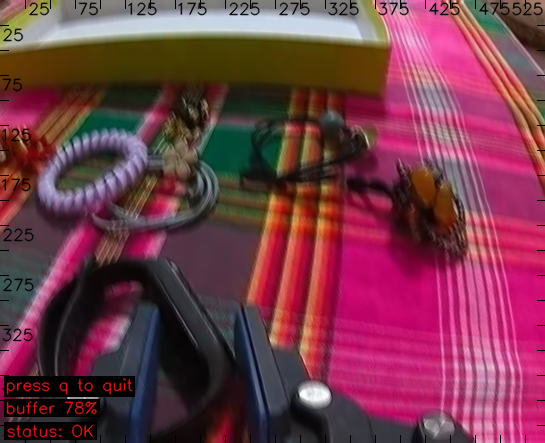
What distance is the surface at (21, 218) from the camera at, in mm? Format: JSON {"answer_mm": 160}
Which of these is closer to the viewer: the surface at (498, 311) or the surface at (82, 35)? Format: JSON {"answer": "surface at (498, 311)"}
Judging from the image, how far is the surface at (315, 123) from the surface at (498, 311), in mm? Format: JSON {"answer_mm": 125}
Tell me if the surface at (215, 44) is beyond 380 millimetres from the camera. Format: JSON {"answer": false}
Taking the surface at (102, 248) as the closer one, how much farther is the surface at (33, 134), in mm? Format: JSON {"answer_mm": 32}
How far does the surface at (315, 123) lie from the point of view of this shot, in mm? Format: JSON {"answer_mm": 205}
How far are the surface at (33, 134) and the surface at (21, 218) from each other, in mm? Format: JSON {"answer_mm": 51}
